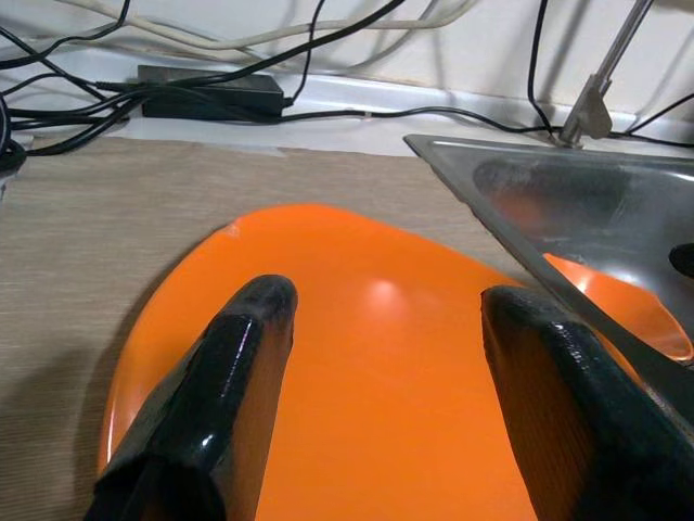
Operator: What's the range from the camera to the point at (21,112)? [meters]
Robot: Maybe 0.309 m.
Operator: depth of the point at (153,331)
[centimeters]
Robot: About 18.7 cm from the camera.
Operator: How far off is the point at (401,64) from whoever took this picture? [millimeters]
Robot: It's roughly 522 mm from the lens.
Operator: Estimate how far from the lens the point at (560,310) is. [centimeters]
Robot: I'd say 8.1 cm.
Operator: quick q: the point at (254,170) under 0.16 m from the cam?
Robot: No
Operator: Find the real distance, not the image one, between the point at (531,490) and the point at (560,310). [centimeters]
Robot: Just about 3.2 cm.
